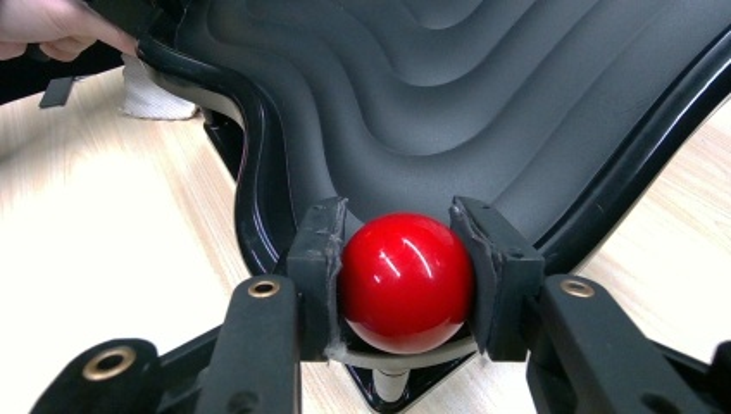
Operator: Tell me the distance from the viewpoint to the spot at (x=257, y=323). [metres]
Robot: 0.060 m.
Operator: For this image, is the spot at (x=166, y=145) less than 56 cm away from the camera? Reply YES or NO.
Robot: YES.
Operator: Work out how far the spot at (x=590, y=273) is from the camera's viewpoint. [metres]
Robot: 0.236 m.
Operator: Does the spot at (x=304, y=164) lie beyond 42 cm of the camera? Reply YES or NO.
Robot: NO.
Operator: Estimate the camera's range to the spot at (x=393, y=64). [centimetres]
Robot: 17.4 cm.
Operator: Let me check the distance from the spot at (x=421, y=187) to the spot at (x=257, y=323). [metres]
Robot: 0.101 m.
